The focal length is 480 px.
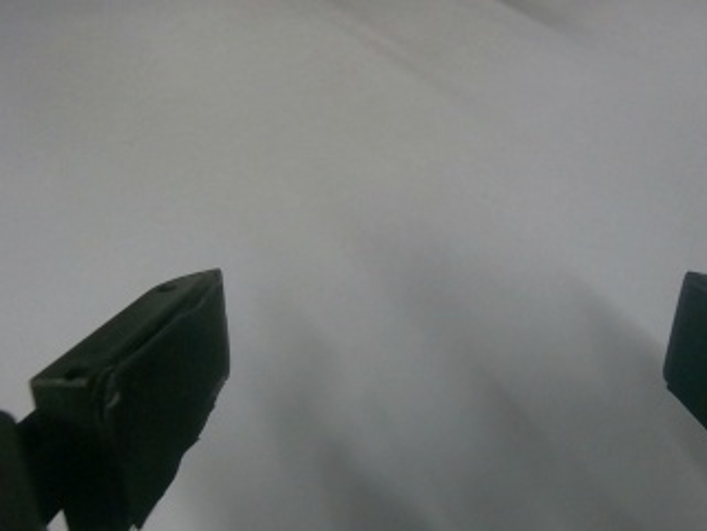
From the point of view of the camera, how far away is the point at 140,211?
17.5 cm

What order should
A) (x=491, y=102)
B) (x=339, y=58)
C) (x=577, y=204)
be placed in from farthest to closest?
(x=339, y=58) > (x=491, y=102) > (x=577, y=204)

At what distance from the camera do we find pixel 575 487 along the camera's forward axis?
0.114 m

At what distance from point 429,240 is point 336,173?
0.044 meters

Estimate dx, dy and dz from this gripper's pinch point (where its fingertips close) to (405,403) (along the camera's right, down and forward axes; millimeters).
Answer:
(-5, 29, 19)

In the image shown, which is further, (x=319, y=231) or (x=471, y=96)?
(x=471, y=96)

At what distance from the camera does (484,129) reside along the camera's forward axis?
0.596 ft

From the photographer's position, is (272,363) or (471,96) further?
(471,96)

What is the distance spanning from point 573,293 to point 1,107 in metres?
0.237

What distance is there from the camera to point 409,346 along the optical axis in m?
0.139

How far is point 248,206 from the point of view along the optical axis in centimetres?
17.2

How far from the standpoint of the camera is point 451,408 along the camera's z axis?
0.420ft

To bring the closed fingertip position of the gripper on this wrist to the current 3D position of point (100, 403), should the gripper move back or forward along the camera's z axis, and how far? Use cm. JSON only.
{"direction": "back", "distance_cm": 5.1}

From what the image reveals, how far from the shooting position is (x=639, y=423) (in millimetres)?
120

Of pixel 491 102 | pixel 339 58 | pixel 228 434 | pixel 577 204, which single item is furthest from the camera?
pixel 339 58

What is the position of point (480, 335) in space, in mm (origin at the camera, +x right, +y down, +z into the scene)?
(38, 20, 138)

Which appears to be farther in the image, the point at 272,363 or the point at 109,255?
the point at 109,255

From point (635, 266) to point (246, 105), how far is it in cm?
15.8

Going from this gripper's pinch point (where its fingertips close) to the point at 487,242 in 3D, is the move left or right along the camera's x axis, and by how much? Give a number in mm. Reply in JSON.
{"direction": "right", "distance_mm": 25}

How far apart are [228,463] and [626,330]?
117 millimetres

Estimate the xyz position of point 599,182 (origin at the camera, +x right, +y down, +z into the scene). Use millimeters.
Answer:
(88, -30, 163)

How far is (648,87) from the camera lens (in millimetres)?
187

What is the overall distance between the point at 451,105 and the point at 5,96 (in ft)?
0.618

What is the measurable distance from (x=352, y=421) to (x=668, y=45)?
20.9 centimetres

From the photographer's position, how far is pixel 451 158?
0.175m

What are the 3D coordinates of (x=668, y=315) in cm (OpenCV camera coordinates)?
(9.4, 1.5, 13.5)

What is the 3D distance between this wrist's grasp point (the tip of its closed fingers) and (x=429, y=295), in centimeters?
3.6
